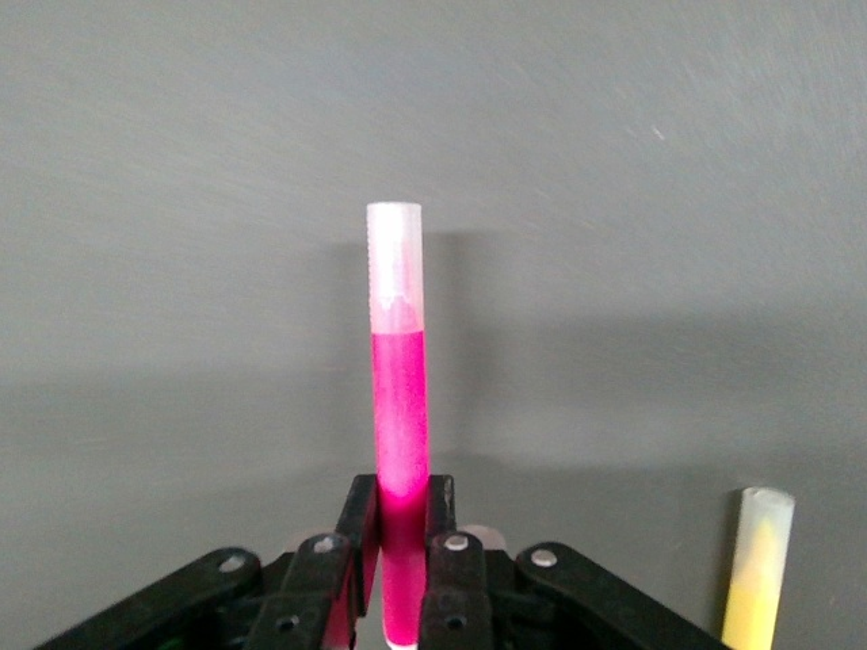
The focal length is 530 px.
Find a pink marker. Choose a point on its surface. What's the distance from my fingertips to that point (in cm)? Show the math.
Where the fingertips would meet: at (404, 529), depth ≈ 16.4 cm
Pink marker: at (393, 222), depth ≈ 13.8 cm
Ahead = object depth - fingertip depth = 13.8 - 16.4 = -2.6 cm
Right of the fingertips ≈ -0.1 cm
Down from the fingertips ≈ -9.1 cm
Total distance = sqrt(ahead^2 + right^2 + down^2) = sqrt((-2.6)^2 + (-0.1)^2 + (-9.1)^2) = 9.5 cm
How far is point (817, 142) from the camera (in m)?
0.172
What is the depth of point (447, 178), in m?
0.180
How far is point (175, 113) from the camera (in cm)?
18.1
